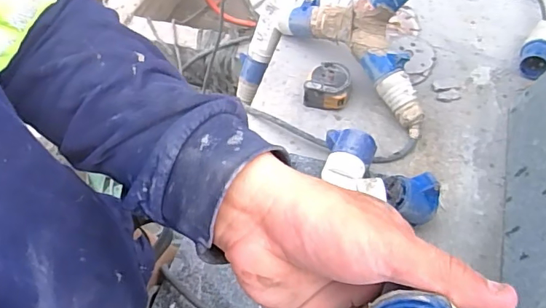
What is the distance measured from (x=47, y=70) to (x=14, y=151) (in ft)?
0.225

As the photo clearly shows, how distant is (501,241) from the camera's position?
579mm

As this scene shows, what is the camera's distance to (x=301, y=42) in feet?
2.626

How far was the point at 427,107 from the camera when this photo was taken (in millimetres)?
715

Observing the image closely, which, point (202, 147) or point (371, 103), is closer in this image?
point (202, 147)

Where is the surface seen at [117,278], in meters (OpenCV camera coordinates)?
(-0.117, 0.093, 0.357)

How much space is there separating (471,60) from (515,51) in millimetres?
70

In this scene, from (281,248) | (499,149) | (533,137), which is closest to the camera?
(281,248)

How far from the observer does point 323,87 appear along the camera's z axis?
27.45 inches

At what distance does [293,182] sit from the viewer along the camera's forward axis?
0.228m

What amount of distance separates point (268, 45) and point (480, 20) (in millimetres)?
372

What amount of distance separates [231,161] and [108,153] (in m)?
0.086

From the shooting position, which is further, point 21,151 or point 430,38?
point 430,38

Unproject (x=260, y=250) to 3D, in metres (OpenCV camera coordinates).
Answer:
(-0.006, 0.047, 0.230)

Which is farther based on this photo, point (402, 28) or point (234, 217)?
point (402, 28)

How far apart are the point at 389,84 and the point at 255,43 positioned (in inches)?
11.34

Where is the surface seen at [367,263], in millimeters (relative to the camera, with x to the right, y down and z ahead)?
(41, 48, 209)

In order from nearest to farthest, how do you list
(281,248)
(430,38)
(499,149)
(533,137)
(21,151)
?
(281,248) → (21,151) → (533,137) → (499,149) → (430,38)

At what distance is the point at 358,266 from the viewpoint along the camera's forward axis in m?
0.210

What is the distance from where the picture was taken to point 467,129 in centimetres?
68.8

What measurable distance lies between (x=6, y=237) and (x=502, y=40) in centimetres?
78.7

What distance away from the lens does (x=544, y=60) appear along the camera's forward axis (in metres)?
0.699

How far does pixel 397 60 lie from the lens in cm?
66.7
